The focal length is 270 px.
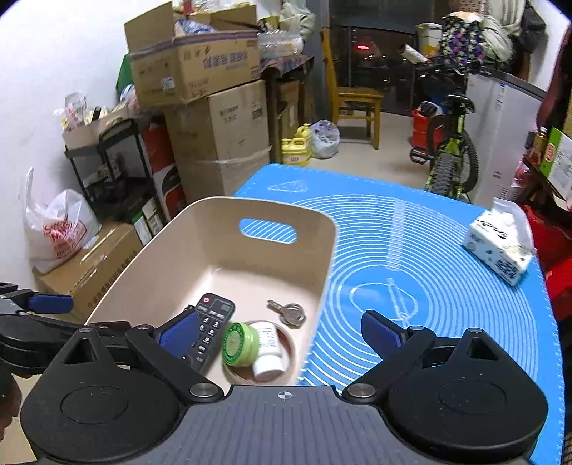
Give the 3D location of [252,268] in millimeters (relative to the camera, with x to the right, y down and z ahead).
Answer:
(-50, 25, 398)

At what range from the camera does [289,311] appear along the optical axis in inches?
13.56

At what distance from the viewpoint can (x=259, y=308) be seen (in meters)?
0.357

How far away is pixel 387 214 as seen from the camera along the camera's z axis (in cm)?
50.2

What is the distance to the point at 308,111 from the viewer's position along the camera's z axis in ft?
5.855

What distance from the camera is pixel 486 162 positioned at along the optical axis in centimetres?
110.1

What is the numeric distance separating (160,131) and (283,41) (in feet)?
2.472

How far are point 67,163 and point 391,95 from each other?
3.109 m

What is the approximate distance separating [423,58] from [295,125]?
91.9 centimetres

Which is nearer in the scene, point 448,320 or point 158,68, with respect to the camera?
point 448,320

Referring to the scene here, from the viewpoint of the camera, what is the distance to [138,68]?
26.19 inches

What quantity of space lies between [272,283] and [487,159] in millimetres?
1433

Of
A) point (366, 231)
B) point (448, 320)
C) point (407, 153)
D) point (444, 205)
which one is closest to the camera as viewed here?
point (448, 320)

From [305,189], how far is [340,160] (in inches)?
51.76

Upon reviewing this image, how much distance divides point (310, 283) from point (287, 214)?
0.332ft

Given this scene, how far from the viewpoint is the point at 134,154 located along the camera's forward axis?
933 millimetres

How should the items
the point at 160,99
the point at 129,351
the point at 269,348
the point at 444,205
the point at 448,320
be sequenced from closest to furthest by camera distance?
the point at 129,351 < the point at 269,348 < the point at 448,320 < the point at 444,205 < the point at 160,99

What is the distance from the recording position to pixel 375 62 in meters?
2.303

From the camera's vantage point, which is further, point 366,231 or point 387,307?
point 366,231

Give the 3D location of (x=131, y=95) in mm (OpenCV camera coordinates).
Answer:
(-625, -635, 814)

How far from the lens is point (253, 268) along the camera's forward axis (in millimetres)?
398

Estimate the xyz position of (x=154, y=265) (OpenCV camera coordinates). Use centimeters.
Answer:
(-15.9, 1.7, 29.6)
